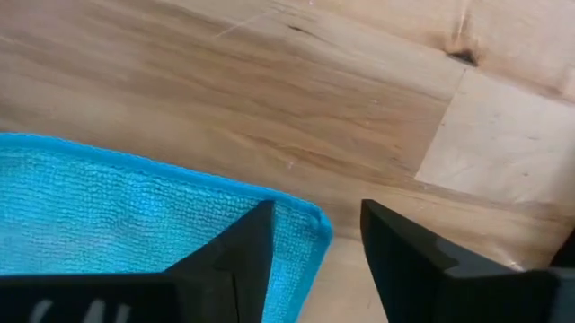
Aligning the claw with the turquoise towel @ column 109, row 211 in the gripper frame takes 7.6 cm left and 0.2 cm up.
